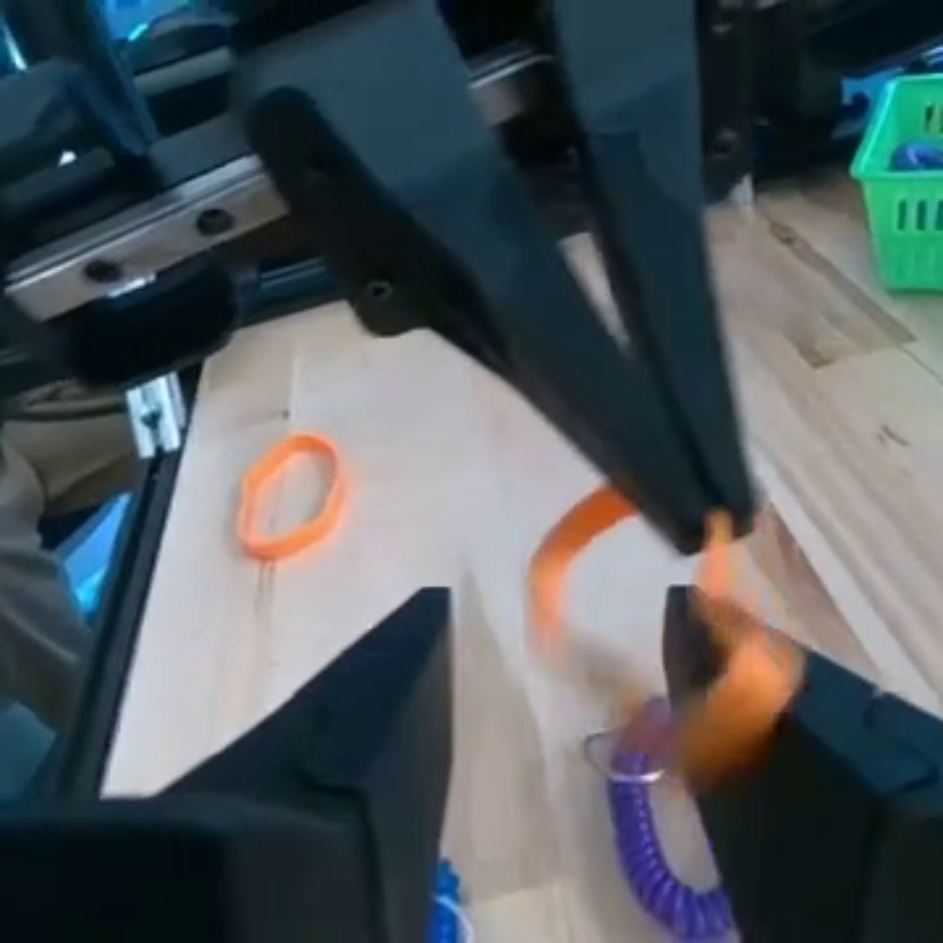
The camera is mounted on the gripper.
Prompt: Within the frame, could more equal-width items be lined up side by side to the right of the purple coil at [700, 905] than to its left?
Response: no

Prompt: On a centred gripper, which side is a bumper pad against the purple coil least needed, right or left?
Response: left

